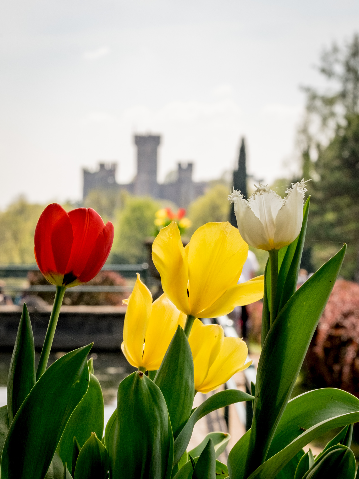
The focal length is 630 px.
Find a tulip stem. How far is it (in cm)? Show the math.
Pixel: (50, 331)
Edges: (38, 380), (61, 286)
Size in pixels = √((61 − 38)² + (380 − 286)²) = 97 px
Actual size ≈ 7.2 cm
Depth = focal length × actual size ÷ size in pixels = 630 × 7.2 ÷ 97 = 46.8 cm
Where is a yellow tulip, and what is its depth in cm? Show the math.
Pixel: (205, 270)
Edges: (155, 239), (255, 301)
Size in pixels = √((255 − 155)² + (301 − 239)²) = 118 px
Actual size ≈ 9.1 cm
Depth = focal length × actual size ÷ size in pixels = 630 × 9.1 ÷ 118 = 48.6 cm
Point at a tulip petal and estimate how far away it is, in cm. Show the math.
Pixel: (213, 263)
Edges: (196, 316), (227, 221)
Size in pixels = √((227 − 196)² + (316 − 221)²) = 100 px
Actual size ≈ 7.7 cm
Depth = focal length × actual size ÷ size in pixels = 630 × 7.7 ÷ 100 = 48.5 cm
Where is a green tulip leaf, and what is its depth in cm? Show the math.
Pixel: (21, 366)
Edges: (10, 423), (26, 305)
Size in pixels = √((26 − 10)² + (423 − 305)²) = 119 px
Actual size ≈ 8.8 cm
Depth = focal length × actual size ÷ size in pixels = 630 × 8.8 ÷ 119 = 46.6 cm
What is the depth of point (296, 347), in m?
0.44
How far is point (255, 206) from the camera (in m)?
0.47
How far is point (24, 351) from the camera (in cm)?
46.9
